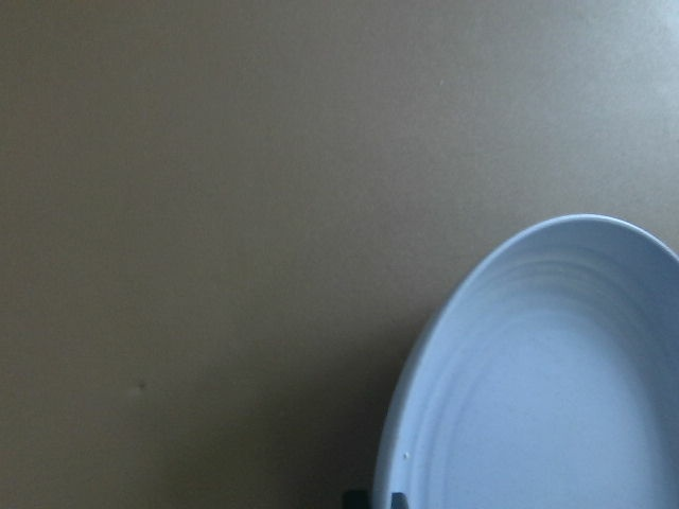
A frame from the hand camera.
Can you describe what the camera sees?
A pale, rounded dish sits at the lower right, partly cut off by the edge of the photo. The rest of the view is a plain brownish surface, with a soft shadow beside the dish and a brighter sheen in the upper right. Small dark tips show at the bottom edge, probably part of the gripper.
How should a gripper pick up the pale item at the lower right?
Pinch it gently by the rim and keep it level as it lifts.
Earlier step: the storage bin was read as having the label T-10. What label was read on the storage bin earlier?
The storage bin's label was T-10.
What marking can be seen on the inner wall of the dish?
Faint curved rings
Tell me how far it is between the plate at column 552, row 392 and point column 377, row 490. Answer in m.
approx. 0.094 m
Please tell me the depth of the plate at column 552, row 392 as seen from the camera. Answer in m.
approx. 0.208 m
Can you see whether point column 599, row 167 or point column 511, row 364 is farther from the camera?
point column 599, row 167
